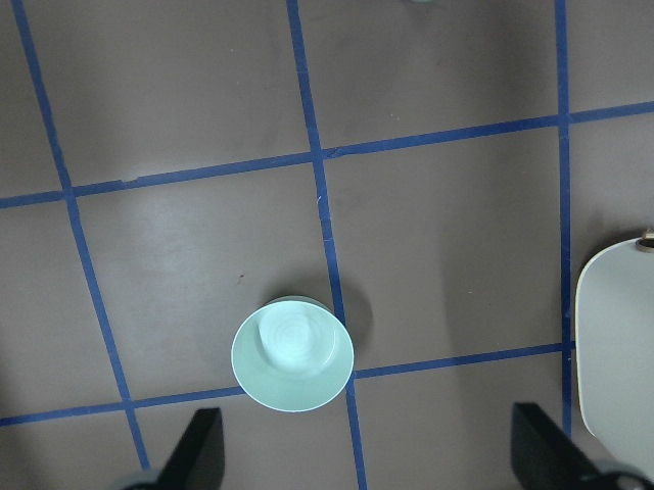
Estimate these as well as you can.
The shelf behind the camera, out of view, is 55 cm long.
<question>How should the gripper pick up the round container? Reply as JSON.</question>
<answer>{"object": "pale round container", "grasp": "pinch the rim with one finger inside and one outside", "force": "gentle", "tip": "lift straight up and keep it level"}</answer>
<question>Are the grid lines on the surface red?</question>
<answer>No, the grid lines are blue.</answer>
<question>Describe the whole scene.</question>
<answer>A grey surface is marked with a grid of blue lines, seen from above. A pale round container sits on it near the lower middle, and a white object with rounded corners is partly visible at the right edge. Dark gripper fingers show along the bottom, and a sliver of something pale green is cut off at the top.</answer>
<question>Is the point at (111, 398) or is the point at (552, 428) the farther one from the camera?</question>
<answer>point at (111, 398)</answer>
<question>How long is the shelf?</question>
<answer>55 cm</answer>
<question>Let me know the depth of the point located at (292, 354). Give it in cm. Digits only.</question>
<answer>50.6</answer>
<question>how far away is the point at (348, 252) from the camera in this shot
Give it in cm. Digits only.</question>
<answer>48.0</answer>
